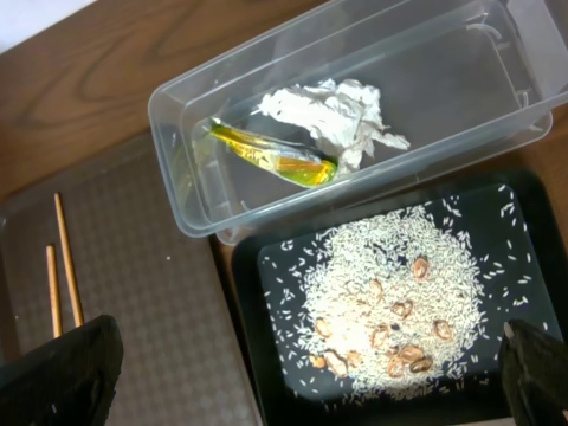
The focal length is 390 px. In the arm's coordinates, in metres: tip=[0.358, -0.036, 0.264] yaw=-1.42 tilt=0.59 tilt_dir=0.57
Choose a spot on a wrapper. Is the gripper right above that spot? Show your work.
Wrapper: pixel (273, 154)
Going straight down, the gripper lands at: (383, 278)
Error right in the image ~ -0.099 m
Error up in the image ~ 0.115 m
Image right, in the arm's axes = (cos(yaw), sin(yaw)) = (cos(-1.42), sin(-1.42)) = (0.150, -0.989)
Image up, in the arm's axes = (-sin(yaw), cos(yaw)) = (0.989, 0.150)
Move = error right * image right + error up * image up = -0.099 * (0.150, -0.989) + 0.115 * (0.989, 0.150) = (0.099, 0.115) m
Goal = tip + move = (0.358, -0.036) + (0.099, 0.115) = (0.457, 0.079) m
Distance to move = sqrt(0.099**2 + 0.115**2) = 0.152 m
Lined up (within 0.02 m)? 0.152 >= 0.02, so no
